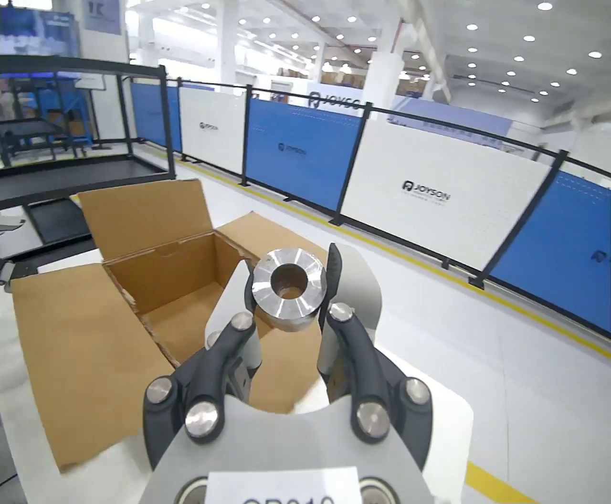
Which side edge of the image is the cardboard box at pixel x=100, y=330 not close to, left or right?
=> right
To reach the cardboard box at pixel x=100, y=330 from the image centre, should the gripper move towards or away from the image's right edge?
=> away from
